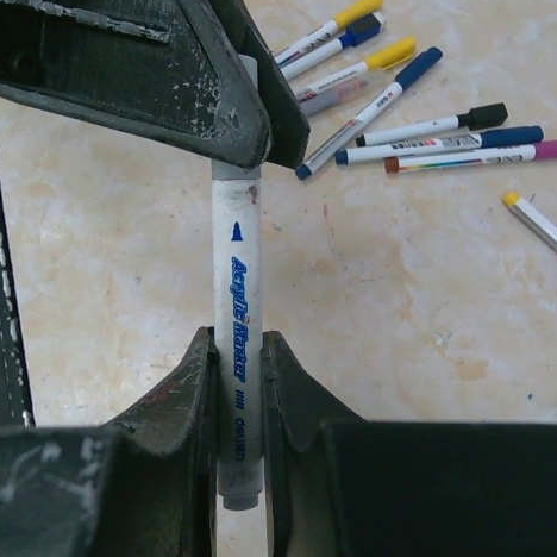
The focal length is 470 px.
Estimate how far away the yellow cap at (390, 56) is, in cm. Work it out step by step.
Physical size: about 4.0 cm
Opposite edges: (368, 68), (416, 44)
Apparent size = sqrt((416 - 368)^2 + (68 - 44)^2) = 54 px
Depth = focal length * physical size / apparent size = 470 * 4.0 / 54 = 34.8 cm
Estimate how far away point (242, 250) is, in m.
0.121
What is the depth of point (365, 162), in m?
0.329
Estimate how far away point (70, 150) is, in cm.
34.8
